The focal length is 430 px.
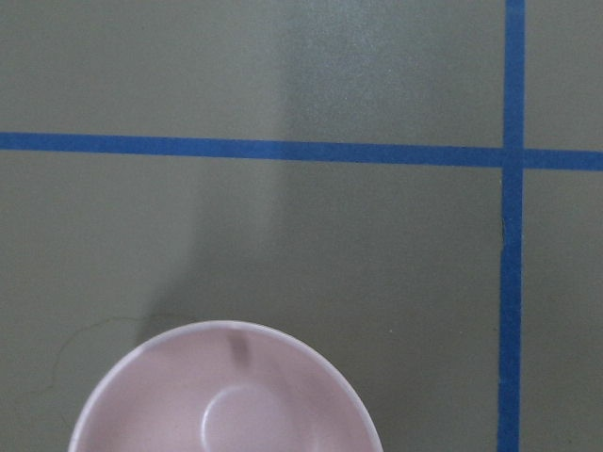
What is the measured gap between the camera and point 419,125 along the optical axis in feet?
0.74

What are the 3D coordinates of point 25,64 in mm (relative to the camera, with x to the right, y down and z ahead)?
(-158, -92, 248)

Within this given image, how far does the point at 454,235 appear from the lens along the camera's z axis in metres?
0.22

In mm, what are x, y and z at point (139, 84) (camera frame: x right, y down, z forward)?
(-90, -78, 241)

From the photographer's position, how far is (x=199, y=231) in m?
0.23

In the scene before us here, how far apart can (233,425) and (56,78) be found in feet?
0.69

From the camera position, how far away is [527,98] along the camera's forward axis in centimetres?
22.2

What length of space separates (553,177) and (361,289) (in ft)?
0.37

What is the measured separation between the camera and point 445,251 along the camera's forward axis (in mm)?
218

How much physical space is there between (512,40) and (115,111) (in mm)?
216

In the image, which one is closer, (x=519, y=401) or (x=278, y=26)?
(x=519, y=401)

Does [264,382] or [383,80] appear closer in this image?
[264,382]

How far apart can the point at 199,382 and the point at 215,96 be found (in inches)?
5.82

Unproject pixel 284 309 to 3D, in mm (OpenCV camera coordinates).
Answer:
(-9, 43, 222)

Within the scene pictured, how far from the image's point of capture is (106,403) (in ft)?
0.57

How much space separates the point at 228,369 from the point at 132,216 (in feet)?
0.32

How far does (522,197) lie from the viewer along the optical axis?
218 millimetres

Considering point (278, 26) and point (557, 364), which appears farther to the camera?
point (278, 26)

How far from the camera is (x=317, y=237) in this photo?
22.4 cm

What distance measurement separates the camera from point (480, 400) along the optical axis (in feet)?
0.69

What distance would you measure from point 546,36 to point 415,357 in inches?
7.04
